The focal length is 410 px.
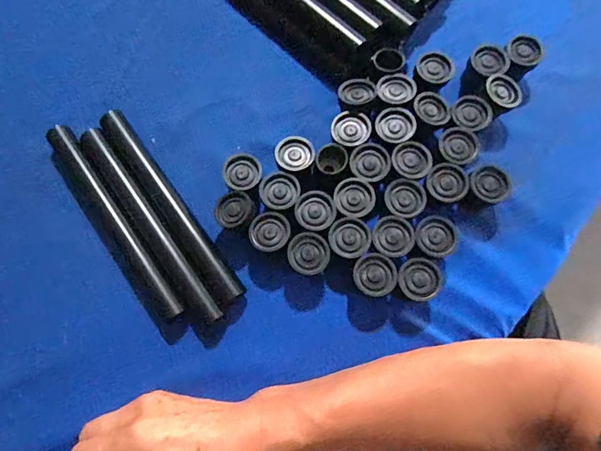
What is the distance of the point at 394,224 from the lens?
35.5 cm

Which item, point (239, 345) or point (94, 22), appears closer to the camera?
point (239, 345)

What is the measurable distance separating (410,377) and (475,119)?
0.783ft

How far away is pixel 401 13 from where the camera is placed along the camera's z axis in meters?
0.399

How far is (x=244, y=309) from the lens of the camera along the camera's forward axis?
36.1 cm

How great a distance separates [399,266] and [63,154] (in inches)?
12.81

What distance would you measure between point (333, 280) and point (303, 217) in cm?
6.4

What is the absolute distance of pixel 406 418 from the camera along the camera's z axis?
0.285 metres

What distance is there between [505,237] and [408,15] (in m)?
0.228

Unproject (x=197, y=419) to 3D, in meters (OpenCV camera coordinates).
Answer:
(-0.070, 0.130, 0.265)

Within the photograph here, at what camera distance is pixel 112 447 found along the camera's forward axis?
0.239m

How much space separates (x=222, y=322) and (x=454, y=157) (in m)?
0.252

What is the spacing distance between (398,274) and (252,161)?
6.33 inches

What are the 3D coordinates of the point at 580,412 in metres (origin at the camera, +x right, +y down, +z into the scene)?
(0.174, 0.117, 0.265)

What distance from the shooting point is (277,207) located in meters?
0.356

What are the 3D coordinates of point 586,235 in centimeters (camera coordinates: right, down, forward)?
(72.4, 2.6, 109.1)

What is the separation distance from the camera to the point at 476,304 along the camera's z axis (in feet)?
1.213

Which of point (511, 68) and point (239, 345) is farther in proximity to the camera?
point (511, 68)

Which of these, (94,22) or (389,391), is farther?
(94,22)

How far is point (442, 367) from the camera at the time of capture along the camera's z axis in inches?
11.63

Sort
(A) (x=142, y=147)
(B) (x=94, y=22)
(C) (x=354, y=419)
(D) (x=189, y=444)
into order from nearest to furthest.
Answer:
(D) (x=189, y=444) → (C) (x=354, y=419) → (A) (x=142, y=147) → (B) (x=94, y=22)

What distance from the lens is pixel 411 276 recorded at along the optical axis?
1.128 ft

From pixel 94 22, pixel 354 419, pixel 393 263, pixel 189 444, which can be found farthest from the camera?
pixel 94 22
